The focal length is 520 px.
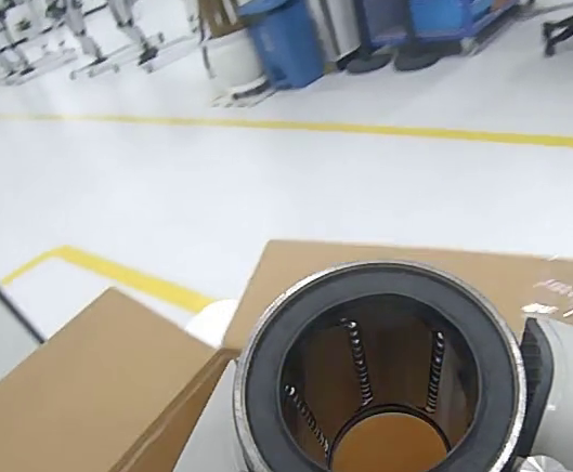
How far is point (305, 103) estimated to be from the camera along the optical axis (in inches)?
134.38

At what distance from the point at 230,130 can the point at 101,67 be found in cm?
256.4

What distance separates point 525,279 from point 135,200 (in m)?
2.687

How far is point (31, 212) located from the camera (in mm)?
3141

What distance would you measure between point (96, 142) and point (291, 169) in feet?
5.723

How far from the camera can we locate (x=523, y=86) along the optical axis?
9.037 ft

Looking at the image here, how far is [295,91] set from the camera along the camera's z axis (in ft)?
11.954

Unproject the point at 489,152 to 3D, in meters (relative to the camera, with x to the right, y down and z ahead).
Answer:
(0.870, -0.344, 2.273)

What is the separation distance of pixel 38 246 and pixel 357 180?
1.522m

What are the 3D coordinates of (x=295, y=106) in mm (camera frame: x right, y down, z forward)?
(64, -727, 3401)

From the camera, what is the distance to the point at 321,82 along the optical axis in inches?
144.06

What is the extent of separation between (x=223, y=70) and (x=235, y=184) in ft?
4.362

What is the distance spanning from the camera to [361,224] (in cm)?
209.8

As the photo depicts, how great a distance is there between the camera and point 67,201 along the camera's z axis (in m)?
3.124

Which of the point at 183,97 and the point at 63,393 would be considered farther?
the point at 183,97

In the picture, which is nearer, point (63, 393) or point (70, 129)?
point (63, 393)

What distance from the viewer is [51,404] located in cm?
44.1

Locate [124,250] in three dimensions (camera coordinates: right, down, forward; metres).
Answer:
(-0.687, 0.100, 2.472)

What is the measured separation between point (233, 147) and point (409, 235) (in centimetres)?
145.2

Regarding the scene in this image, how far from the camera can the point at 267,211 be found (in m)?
2.392
